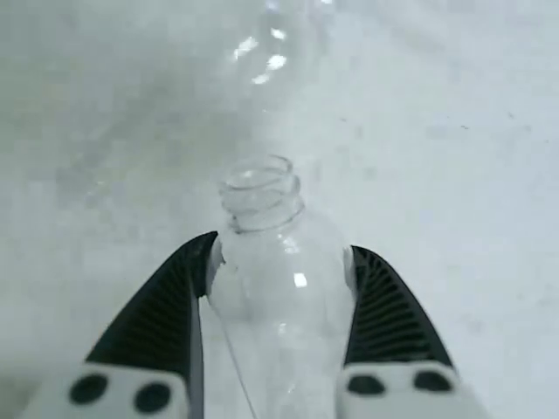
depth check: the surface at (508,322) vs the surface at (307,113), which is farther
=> surface at (508,322)
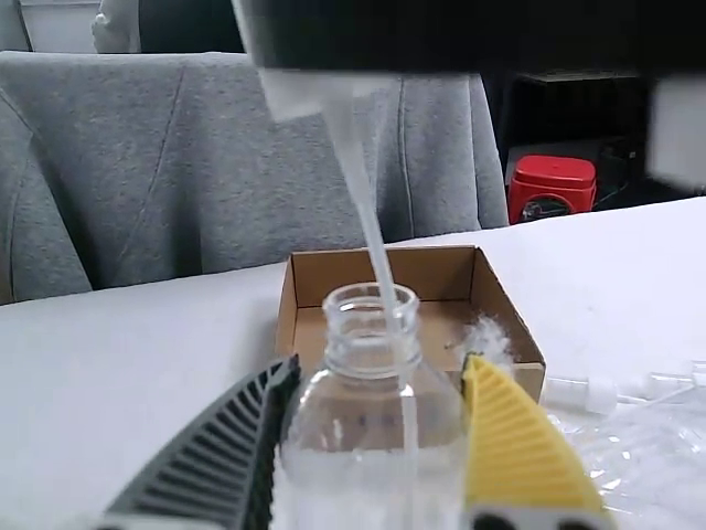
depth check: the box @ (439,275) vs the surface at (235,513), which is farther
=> box @ (439,275)
